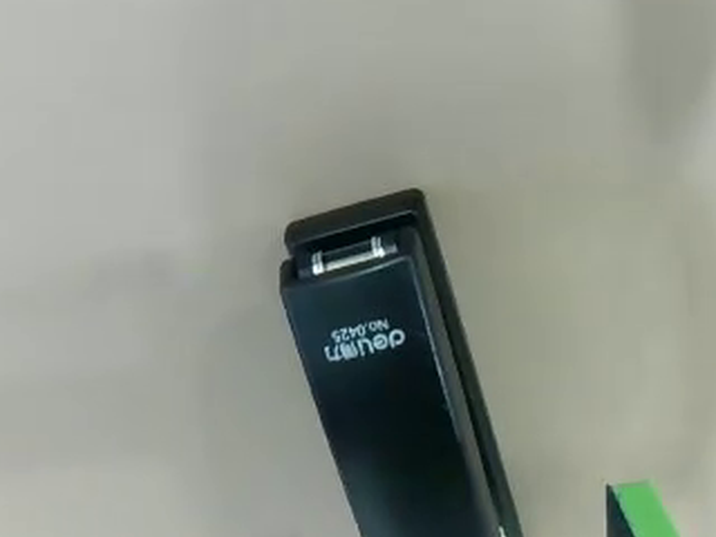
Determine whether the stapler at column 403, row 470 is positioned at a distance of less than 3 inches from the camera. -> no
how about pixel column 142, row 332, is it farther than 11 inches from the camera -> no
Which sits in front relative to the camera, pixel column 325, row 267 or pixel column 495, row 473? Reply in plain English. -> Should be pixel column 325, row 267.
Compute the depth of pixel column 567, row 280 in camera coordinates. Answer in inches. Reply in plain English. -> About 7.5 inches.
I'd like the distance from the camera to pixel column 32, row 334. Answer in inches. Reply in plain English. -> Maybe 7.4 inches.
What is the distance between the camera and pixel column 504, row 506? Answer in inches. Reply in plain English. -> Looks like 8.3 inches.
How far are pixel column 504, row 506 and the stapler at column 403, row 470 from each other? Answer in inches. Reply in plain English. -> Estimated: 2.4 inches.
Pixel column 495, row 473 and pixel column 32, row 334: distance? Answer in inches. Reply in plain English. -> About 4.9 inches, straight-line.
